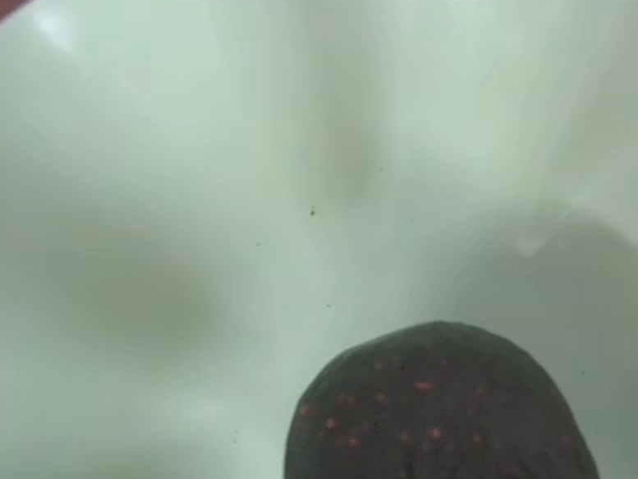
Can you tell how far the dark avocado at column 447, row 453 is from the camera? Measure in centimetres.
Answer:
7.9 cm
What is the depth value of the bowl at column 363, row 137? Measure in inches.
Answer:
5.3 in
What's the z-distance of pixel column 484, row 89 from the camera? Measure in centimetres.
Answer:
12.5 cm
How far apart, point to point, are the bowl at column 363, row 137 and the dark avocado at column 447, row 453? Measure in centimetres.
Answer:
7.7 cm
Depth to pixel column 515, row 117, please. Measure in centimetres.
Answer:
12.7 cm
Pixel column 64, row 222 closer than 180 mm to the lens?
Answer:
Yes
